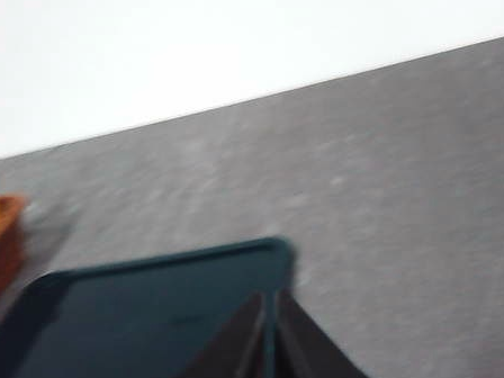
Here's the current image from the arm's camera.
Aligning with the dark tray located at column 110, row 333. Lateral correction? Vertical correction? Left: 125mm; down: 185mm.
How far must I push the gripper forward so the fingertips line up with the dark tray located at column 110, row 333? 233mm.
